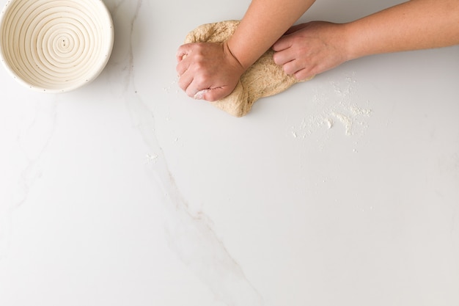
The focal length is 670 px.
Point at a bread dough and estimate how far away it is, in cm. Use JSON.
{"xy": [252, 78], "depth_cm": 116.0}
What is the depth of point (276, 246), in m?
1.173
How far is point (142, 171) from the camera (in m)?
1.175
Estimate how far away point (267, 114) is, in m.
1.184
